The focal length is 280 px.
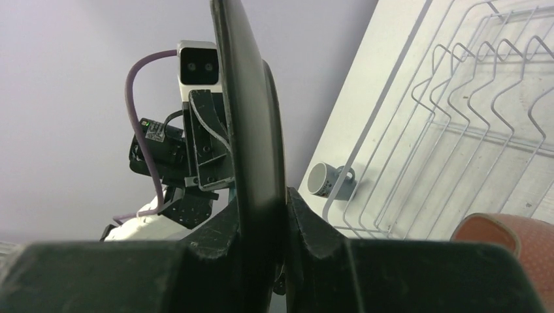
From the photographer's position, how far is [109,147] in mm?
723

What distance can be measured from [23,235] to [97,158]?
277mm

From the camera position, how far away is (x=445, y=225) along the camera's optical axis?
392 millimetres

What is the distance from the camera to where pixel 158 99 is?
2.356 ft

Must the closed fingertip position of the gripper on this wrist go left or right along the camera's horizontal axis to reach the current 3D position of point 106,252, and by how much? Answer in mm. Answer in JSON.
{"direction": "left", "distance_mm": 17}

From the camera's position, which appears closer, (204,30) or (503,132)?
(503,132)

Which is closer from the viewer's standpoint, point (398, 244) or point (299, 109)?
point (398, 244)

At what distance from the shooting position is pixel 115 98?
701mm

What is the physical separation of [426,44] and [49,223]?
0.985 m

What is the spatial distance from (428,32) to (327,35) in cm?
30.4

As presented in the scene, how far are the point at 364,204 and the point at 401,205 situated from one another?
0.275ft

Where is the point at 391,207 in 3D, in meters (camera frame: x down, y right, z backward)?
(0.090, 0.202, -0.492)

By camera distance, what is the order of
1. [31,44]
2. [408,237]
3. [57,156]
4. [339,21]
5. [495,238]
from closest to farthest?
[495,238], [408,237], [31,44], [57,156], [339,21]

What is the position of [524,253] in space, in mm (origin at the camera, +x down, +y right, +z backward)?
(68, 175, -195)

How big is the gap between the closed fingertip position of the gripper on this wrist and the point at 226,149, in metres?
0.135

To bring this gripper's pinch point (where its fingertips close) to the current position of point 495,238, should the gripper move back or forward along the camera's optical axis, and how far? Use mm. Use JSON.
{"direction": "forward", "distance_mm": 64}

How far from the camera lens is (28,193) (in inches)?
27.73

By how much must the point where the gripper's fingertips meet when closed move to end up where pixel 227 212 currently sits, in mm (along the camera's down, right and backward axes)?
(2, -14, 47)

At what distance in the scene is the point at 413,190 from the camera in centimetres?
46.1

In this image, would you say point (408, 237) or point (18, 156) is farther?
point (18, 156)

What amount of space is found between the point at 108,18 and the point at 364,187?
694 millimetres

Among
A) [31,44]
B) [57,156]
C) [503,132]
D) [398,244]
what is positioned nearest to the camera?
[398,244]

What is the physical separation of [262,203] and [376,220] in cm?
46.4

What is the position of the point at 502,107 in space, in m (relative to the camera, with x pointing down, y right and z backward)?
(-0.065, 0.306, -0.376)

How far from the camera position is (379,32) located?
71.1 centimetres

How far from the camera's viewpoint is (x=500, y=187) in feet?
1.134

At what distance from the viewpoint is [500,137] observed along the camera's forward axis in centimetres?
36.5
